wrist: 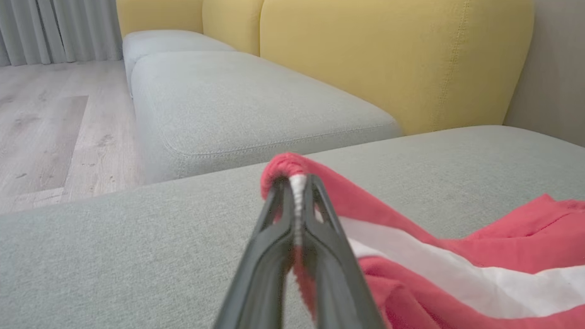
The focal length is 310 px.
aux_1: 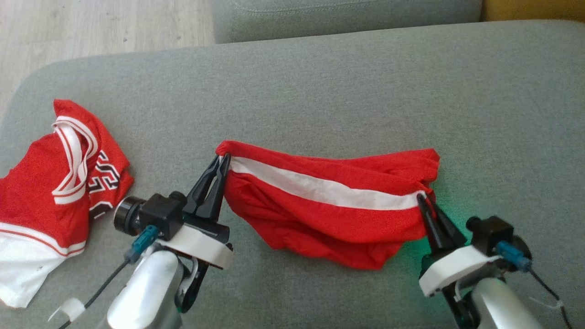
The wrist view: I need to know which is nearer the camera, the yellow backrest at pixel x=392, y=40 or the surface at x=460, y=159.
The surface at x=460, y=159.
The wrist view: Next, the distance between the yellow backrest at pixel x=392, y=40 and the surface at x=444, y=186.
55.8 cm.
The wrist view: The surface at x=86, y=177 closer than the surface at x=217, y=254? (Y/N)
N.
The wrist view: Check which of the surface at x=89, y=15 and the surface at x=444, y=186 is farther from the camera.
The surface at x=89, y=15.
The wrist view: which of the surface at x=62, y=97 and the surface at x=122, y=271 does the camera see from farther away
The surface at x=62, y=97.
